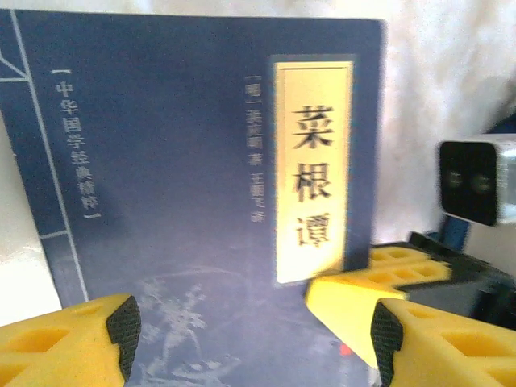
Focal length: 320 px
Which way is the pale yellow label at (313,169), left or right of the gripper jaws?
Right, no doubt.

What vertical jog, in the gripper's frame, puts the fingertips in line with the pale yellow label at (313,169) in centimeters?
Approximately 2.4 centimeters up.

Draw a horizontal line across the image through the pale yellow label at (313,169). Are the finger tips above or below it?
In the image, the finger tips are below the pale yellow label at (313,169).

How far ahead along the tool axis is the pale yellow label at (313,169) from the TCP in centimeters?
Looks like 5.3 centimeters.

